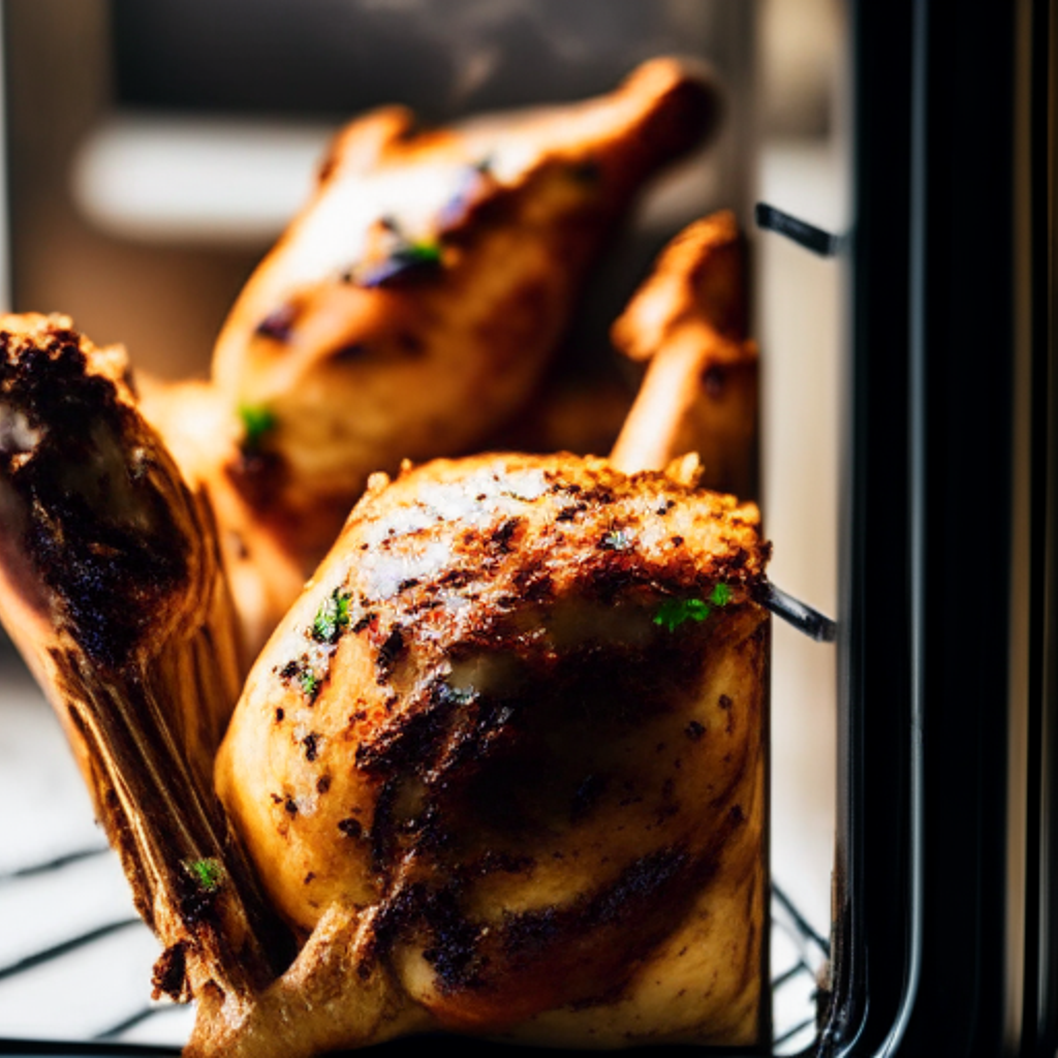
the roasted chicken piece at (108, 620) width = 3.0 cm.
the roasted chicken piece at (108, 620) real-world length = 10.5 cm.
